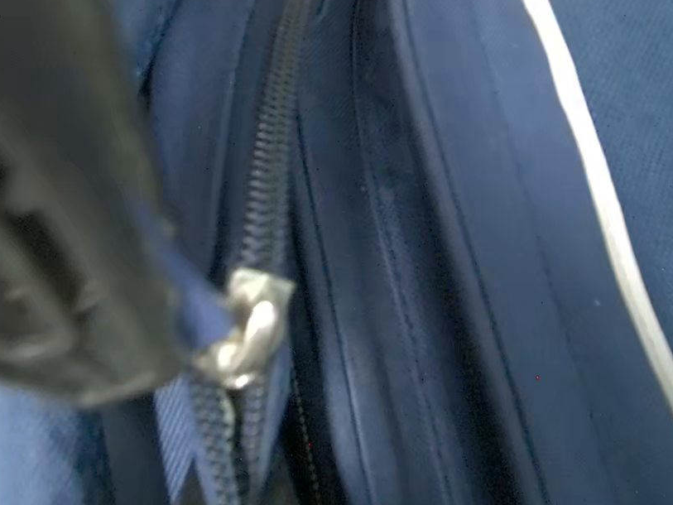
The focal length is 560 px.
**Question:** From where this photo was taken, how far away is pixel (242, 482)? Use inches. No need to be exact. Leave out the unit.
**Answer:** 3

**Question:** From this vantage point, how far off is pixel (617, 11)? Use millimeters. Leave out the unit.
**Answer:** 174

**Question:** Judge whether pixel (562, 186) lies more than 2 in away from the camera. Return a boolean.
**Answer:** true

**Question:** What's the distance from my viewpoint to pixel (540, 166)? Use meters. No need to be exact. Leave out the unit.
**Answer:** 0.13

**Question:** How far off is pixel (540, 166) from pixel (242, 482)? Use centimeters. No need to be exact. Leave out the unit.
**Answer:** 9

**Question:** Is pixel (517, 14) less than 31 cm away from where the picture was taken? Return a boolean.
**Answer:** true

